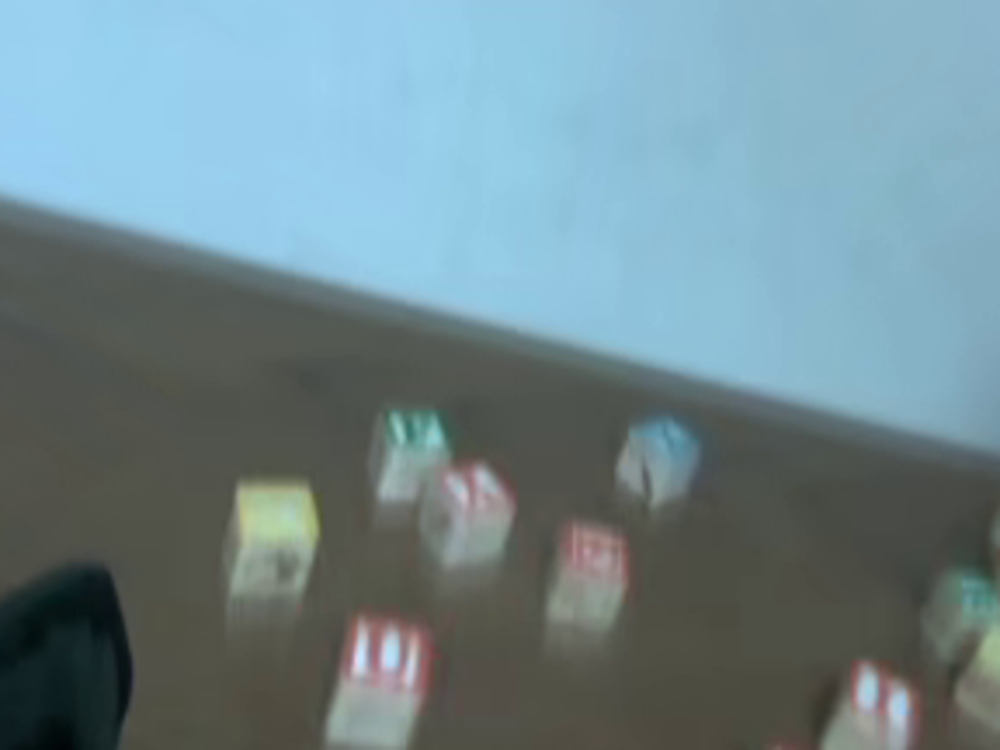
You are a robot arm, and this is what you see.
Q: In the picture, does the path from the yellow-faced cube at <276, 519> to the block at <387, 668> go down or up?
A: Down.
Q: Hey, quick question: would the yellow-faced cube at <276, 519> be narrow enough for the gripper if the fingers open to 1.4 cm?
A: No.
Q: Is the 2 cm opening of the gripper wide enough for the block at <387, 668>?
A: No.
